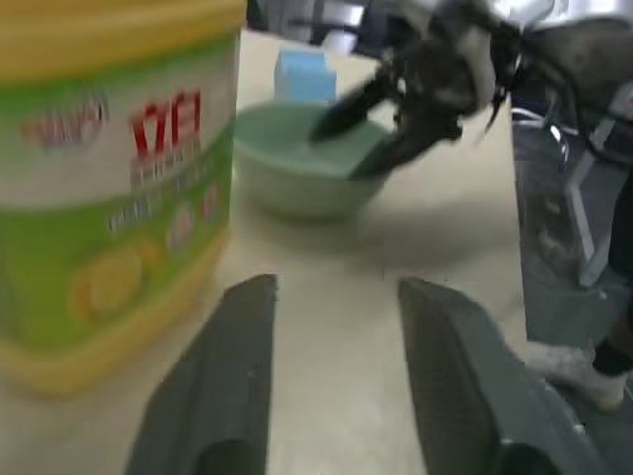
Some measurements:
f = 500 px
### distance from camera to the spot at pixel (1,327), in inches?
7.2 in.

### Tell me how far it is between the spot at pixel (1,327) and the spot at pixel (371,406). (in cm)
16.2 cm.

